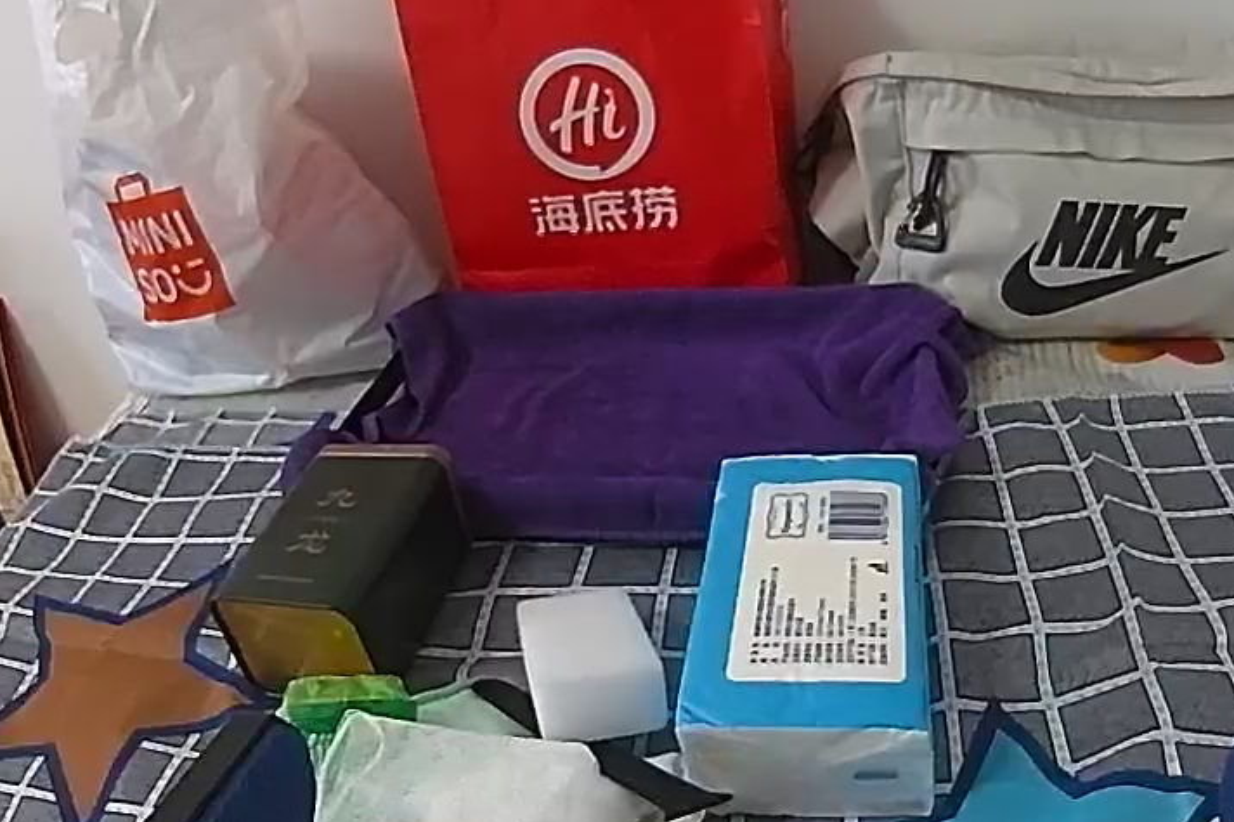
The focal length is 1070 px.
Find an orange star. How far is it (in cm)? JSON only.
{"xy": [116, 680], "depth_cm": 45.6}
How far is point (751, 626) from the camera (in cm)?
39.5
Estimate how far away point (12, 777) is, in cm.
40.1
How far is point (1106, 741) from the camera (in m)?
0.392
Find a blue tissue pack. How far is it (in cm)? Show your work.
Pixel: (810, 633)
Opposite edges: (689, 638), (930, 635)
Span in pixels = sqrt((930 - 689)^2 + (638 - 635)^2) = 241 px
True span: about 9.0 cm
Depth = focal length * true span / span in pixels = 1070 * 9.0 / 241 = 40.0 cm
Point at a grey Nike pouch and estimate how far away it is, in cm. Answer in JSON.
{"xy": [1059, 195], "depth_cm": 62.1}
